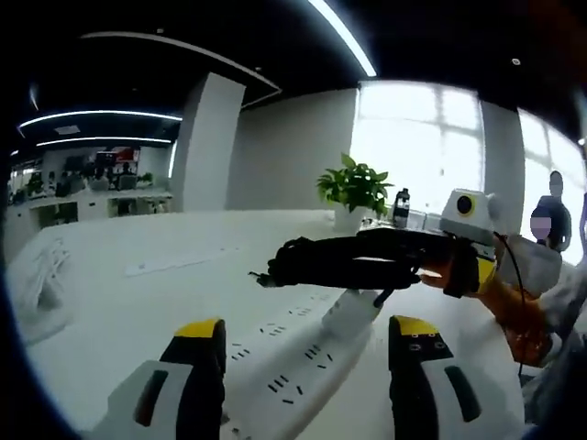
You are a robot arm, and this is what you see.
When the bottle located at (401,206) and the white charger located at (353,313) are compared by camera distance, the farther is the bottle.
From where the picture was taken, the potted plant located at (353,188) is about 0.82 metres away.
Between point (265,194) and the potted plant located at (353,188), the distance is 2.45 metres.
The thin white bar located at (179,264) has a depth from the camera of 0.31 metres.
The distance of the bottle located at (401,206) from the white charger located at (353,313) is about 0.75 metres.
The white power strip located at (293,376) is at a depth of 0.11 metres.
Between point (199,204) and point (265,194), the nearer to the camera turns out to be point (199,204).
